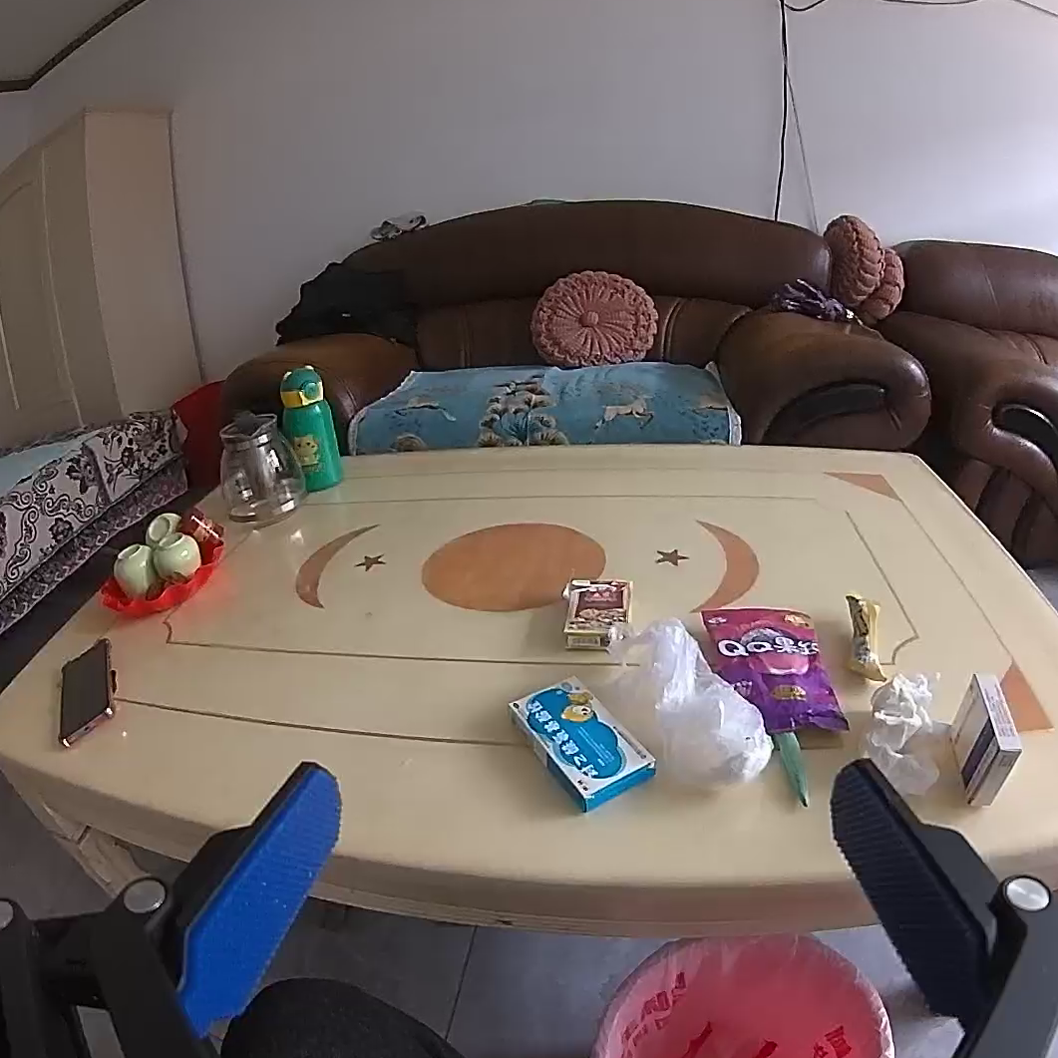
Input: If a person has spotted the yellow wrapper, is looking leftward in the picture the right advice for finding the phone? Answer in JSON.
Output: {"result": "yes"}
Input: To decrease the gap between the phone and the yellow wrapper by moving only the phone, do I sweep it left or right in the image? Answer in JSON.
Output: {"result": "right"}
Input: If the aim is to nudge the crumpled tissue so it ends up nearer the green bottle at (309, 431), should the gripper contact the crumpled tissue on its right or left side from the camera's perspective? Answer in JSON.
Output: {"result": "right"}
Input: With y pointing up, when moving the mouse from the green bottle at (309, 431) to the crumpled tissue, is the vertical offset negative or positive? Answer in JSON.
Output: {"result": "negative"}
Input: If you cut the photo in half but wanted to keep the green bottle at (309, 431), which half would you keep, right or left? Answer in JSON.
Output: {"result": "left"}
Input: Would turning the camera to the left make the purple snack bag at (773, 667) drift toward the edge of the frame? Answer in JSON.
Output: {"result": "yes"}
